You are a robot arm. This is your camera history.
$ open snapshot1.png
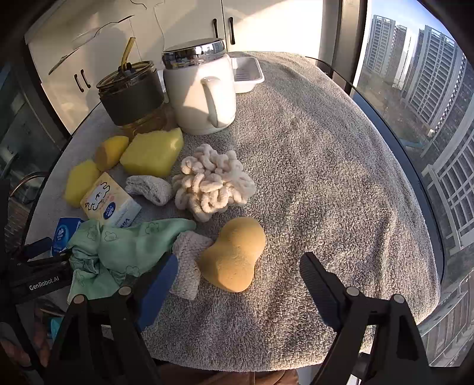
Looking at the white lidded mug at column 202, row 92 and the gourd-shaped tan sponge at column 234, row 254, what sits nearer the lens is the gourd-shaped tan sponge.
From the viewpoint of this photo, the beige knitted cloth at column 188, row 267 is 4.9 inches away.
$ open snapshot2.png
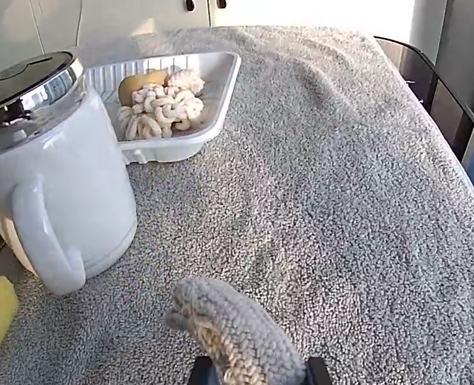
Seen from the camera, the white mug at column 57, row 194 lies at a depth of 6.6 inches.
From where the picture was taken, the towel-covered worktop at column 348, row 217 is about 9.0 inches away.
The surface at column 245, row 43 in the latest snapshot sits 20.2 inches from the camera.
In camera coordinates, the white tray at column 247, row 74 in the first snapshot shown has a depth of 13.0 inches.
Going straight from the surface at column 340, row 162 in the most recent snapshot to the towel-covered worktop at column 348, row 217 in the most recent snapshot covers 2.5 inches.
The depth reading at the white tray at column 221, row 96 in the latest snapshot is 12.1 inches.
